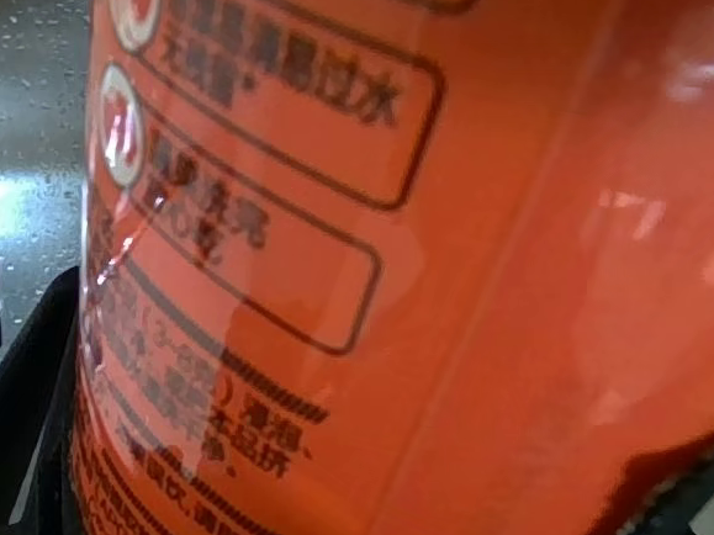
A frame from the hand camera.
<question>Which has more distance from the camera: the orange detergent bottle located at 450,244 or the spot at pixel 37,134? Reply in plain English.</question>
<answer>The spot at pixel 37,134 lies farther out.</answer>
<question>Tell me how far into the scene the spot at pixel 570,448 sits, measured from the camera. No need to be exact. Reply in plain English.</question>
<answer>Maybe 0.06 m.</answer>
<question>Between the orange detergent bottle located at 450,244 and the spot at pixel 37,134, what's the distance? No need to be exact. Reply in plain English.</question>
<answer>It comes to 0.34 m.</answer>
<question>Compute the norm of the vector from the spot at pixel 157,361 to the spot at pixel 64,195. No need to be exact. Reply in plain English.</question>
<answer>That's roughly 0.33 m.</answer>
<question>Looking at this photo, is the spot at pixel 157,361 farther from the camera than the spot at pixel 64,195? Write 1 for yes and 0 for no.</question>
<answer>0</answer>
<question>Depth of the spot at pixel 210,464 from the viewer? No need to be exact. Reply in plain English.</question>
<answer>Approximately 0.06 m.</answer>
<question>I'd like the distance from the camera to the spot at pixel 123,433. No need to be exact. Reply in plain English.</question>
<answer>Approximately 0.06 m.</answer>
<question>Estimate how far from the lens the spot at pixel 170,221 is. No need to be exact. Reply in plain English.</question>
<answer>Around 0.05 m.</answer>
